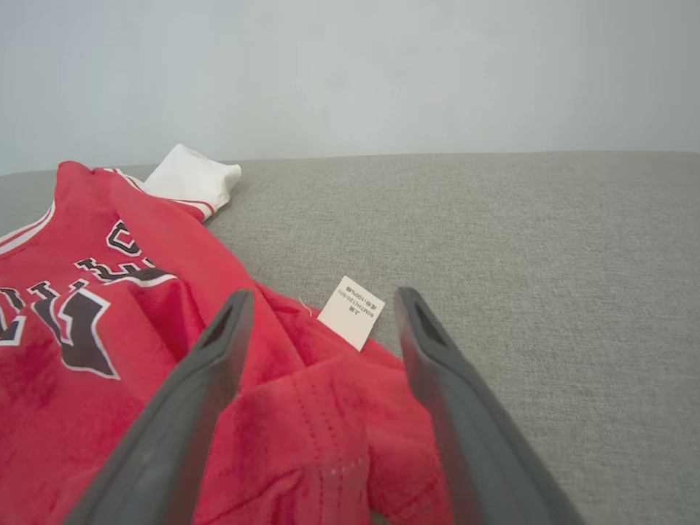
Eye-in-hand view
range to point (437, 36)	47 cm
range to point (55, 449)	15 cm
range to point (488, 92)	50 cm
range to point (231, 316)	9 cm
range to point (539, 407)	15 cm
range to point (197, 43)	52 cm
